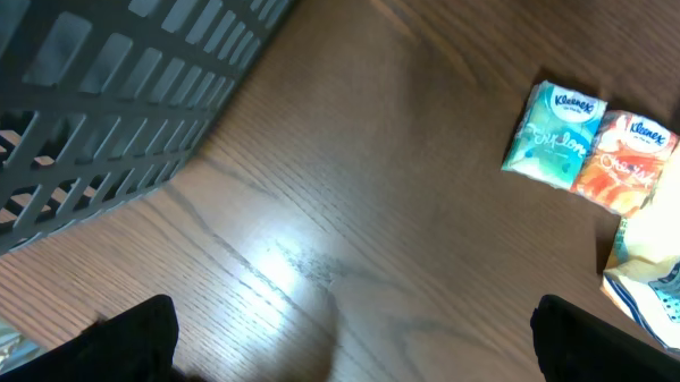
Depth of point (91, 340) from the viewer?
2.8 inches

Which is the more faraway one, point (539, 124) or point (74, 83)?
Point (539, 124)

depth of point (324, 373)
13.7 inches

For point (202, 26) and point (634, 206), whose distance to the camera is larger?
Point (634, 206)

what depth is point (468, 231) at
12.7 inches

